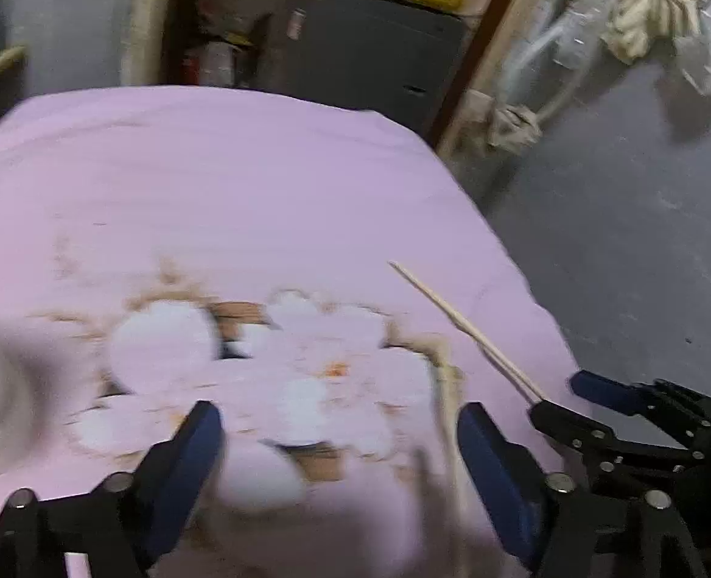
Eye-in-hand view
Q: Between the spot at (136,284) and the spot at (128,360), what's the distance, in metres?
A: I get 0.042m.
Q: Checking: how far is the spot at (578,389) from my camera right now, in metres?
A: Looks like 0.217m.
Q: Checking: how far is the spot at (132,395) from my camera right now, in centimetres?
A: Roughly 13.0cm from the viewpoint.
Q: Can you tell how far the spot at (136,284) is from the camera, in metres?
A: 0.161m or so.
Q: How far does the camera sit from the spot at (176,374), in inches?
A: Roughly 5.6in.
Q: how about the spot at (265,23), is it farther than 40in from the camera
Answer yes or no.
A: yes
